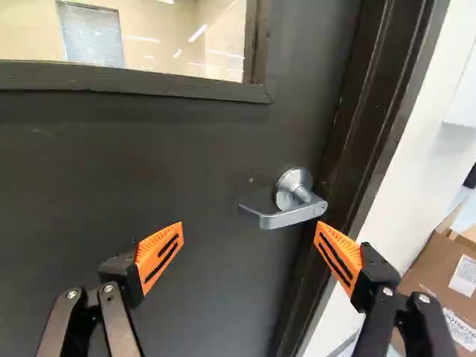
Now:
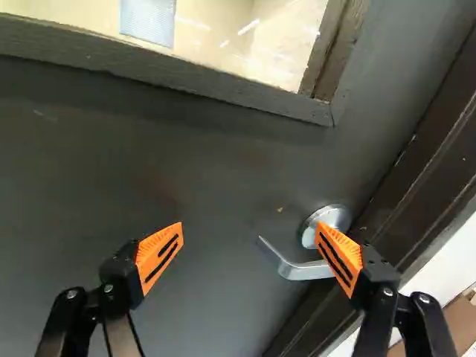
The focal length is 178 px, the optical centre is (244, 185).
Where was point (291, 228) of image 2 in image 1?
[266, 195]
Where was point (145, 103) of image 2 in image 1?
[121, 109]
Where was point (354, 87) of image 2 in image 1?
[280, 69]
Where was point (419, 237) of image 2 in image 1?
[362, 175]
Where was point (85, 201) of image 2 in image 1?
[86, 201]
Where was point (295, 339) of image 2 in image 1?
[298, 298]
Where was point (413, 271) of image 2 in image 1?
[367, 203]
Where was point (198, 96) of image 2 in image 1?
[161, 96]
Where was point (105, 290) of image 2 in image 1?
on the gripper
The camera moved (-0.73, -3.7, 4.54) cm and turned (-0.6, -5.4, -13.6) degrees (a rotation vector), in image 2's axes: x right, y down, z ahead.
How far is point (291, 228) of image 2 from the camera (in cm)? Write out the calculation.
In image 1: (266, 195)
Lens distortion: small
With the camera's turn undone = (266, 195) rotated by (0.6, 5.4, 13.6) degrees = (280, 200)
Shift in y = 200 - 228 = -28 px
Pixels from centre = 200 - 185 = 15 px
Depth = (focal length · move down - pixels from centre · move ahead) / shift = (178 · (-3.7) - 15 · 4.54) / (-28) = (-658.6 - 68.1) / (-28) = -726.7 / (-28) = 26.0 cm
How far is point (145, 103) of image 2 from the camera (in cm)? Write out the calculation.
In image 1: (121, 109)
Lens distortion: small
With the camera's turn undone = (121, 109) rotated by (0.6, 5.4, 13.6) degrees = (164, 87)
Shift in x = 164 - 145 = 19 px
Pixels from centre = 164 - 244 = -80 px
Depth = (focal length · move right - pixels from centre · move ahead) / shift = (178 · (-0.73) - (-80) · 4.54) / 19 = (-129.94 - (-363.2)) / 19 = 233.26 / 19 = 12.3 cm
